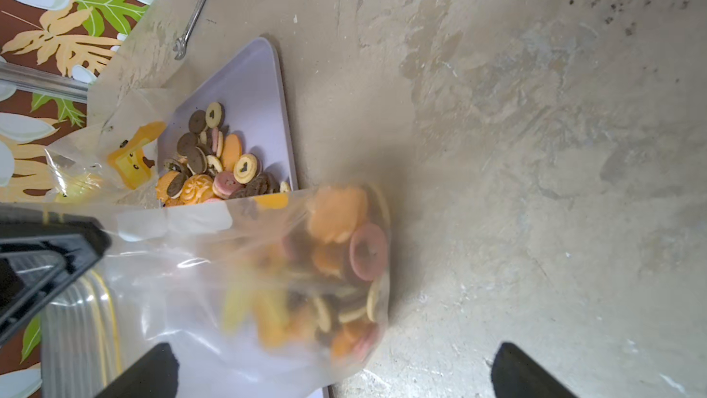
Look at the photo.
Which direction on screen, down or up, brings the ziploc bag @ (101,161) to the tray @ (246,85)? -> Up.
Does moving the gripper forward 0.1 m result in the fingertips passing the tray @ (246,85)? Reply YES or NO. -> NO.
To line up with the tray @ (246,85), should the gripper head left or head right? -> Left.
To place the ziploc bag @ (101,161) at the tray @ (246,85), which direction across the image would it travel, left or right? -> Right.
Is it true that advancing the gripper 0.4 m would make its fingertips undershoot the ziploc bag @ (101,161)? Reply YES or NO. -> NO.
